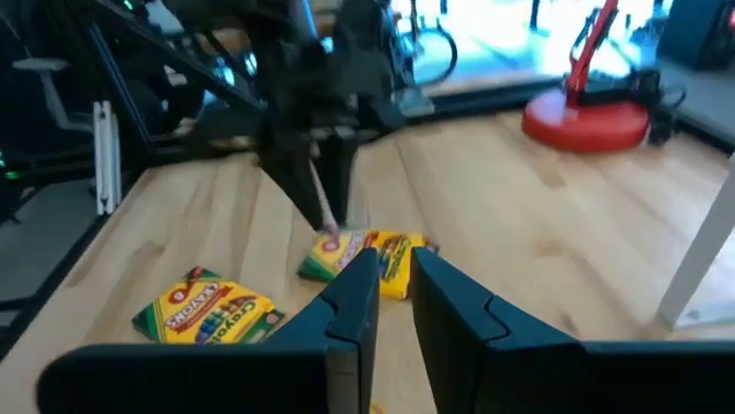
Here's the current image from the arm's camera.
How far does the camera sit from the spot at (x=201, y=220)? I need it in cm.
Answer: 43.2 centimetres.
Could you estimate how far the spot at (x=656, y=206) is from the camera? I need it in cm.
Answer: 35.9 centimetres.
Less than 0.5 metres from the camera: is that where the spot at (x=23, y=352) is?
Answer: Yep.
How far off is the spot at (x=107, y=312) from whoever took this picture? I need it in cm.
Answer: 33.4 centimetres.
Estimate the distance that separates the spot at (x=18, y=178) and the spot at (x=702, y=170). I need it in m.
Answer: 0.896 metres.
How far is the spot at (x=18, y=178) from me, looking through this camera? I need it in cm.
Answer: 55.8 centimetres.
